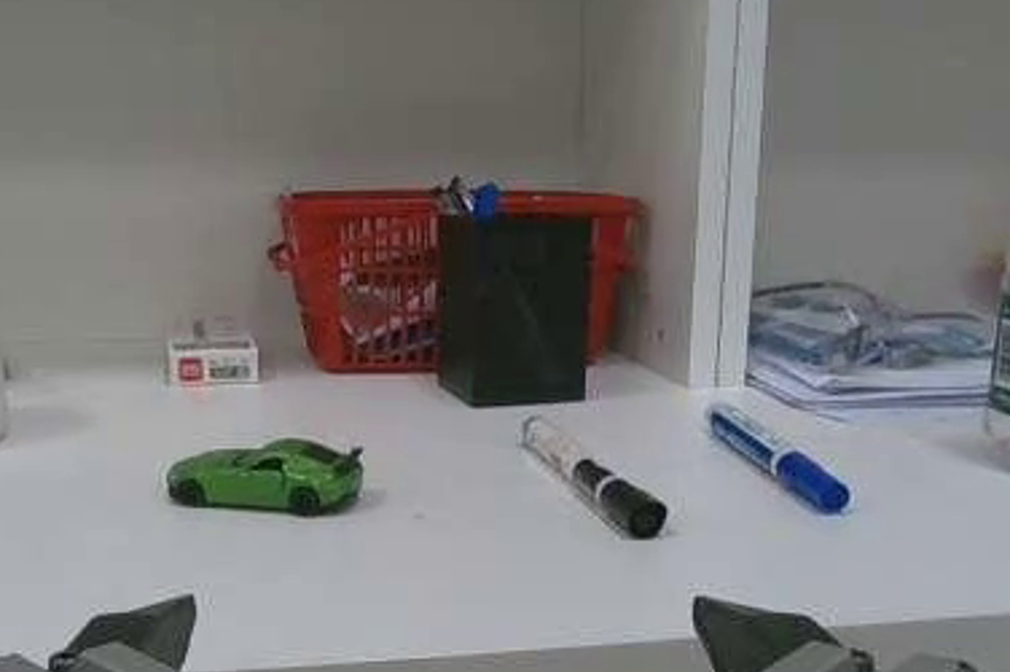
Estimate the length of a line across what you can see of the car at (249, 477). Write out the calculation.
Actual size ≈ 8.1 cm
Opposite edges: (167, 477), (361, 477)
Size in pixels = 361 - 167 = 194 px
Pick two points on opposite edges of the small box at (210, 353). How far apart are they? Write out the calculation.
Actual size ≈ 5.6 cm
Opposite edges: (167, 353), (256, 353)
Size in pixels = 256 - 167 = 89 px
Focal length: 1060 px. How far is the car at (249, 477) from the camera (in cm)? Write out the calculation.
Depth = focal length · actual size / size in pixels = 1060 · 8.1 / 194 = 44.3 cm
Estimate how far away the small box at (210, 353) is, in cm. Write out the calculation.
Depth = focal length · actual size / size in pixels = 1060 · 5.6 / 89 = 66.7 cm
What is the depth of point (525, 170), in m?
0.868
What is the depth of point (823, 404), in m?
0.607
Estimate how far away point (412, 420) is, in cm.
59.0
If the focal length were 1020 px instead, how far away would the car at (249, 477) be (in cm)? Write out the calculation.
Depth = focal length · actual size / size in pixels = 1020 · 8.1 / 194 = 42.6 cm
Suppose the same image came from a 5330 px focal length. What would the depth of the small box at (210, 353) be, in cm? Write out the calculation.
Depth = focal length · actual size / size in pixels = 5330 · 5.6 / 89 = 335.4 cm
